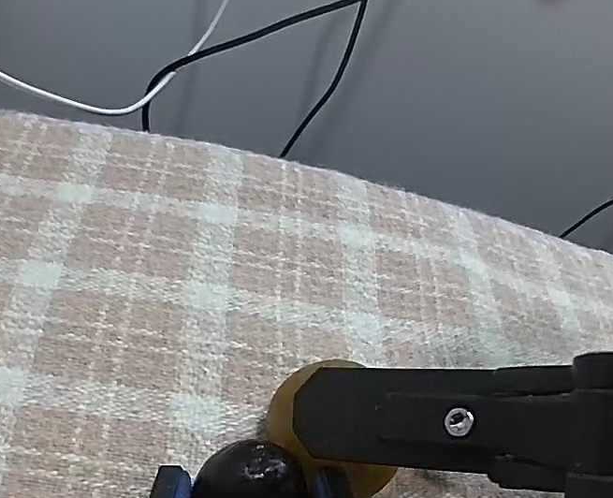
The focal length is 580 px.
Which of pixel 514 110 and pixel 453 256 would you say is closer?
pixel 453 256

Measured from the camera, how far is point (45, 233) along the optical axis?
162 mm

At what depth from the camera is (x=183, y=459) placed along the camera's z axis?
4.91 inches

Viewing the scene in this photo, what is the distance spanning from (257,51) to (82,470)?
0.308 metres

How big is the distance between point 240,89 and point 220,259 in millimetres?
235

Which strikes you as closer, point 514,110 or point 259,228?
point 259,228

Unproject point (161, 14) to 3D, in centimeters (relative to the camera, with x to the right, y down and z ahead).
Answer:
(-8.8, -15.3, 33.9)

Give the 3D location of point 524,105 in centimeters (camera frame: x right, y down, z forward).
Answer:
(16.2, -11.0, 40.0)

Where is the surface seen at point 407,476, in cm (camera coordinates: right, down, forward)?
(2.8, 5.9, 14.3)

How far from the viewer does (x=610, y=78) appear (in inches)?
15.06

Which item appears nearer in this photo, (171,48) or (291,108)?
(171,48)

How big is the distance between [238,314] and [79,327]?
0.045 m

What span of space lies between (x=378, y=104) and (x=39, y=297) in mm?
304

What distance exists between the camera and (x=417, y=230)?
22.2cm

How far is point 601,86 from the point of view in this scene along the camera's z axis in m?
0.387

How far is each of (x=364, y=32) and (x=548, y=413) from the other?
33.1 cm

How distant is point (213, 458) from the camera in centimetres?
11.6

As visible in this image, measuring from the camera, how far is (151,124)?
0.390 metres

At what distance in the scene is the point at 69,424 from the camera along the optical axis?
121 mm

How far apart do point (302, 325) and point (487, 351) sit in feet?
0.215

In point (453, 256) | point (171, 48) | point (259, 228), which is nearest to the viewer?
point (259, 228)

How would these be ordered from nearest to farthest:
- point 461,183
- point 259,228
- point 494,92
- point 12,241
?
point 12,241
point 259,228
point 494,92
point 461,183

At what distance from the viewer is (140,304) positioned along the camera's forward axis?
15.4cm
